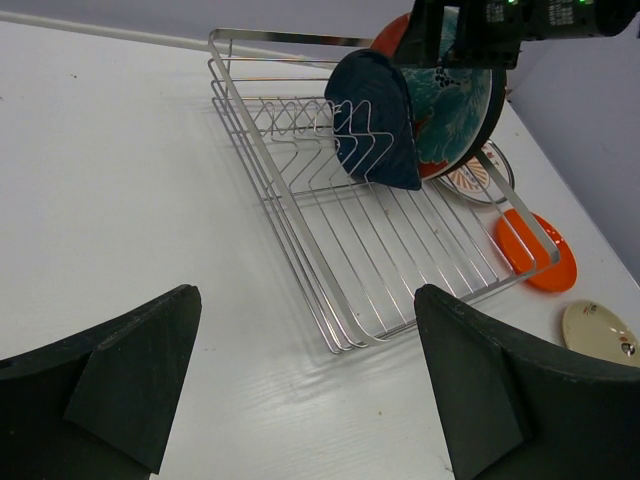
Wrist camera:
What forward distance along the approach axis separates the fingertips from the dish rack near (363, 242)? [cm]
24.1 cm

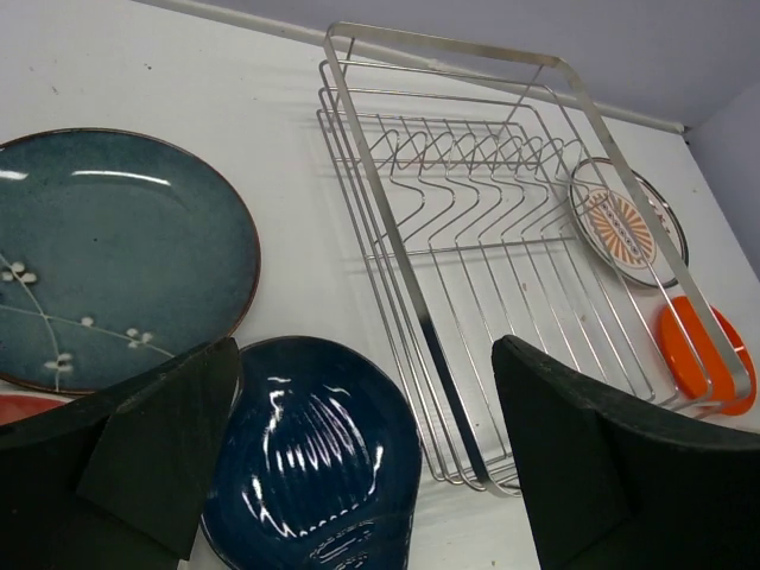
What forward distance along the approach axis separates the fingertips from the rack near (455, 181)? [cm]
35.3 cm

